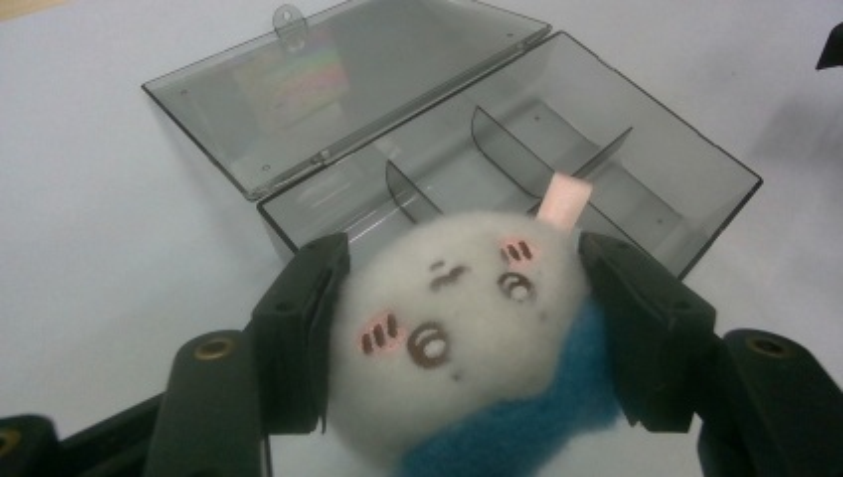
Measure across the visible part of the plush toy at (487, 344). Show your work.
Physical size ≈ 5.1 cm
Edges: (332, 357), (603, 336)
Size in pixels = √((603 - 332)² + (357 - 336)²) = 272 px
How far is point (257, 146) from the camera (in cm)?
22.2
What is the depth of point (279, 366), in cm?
7.1
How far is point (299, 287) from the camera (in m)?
0.078
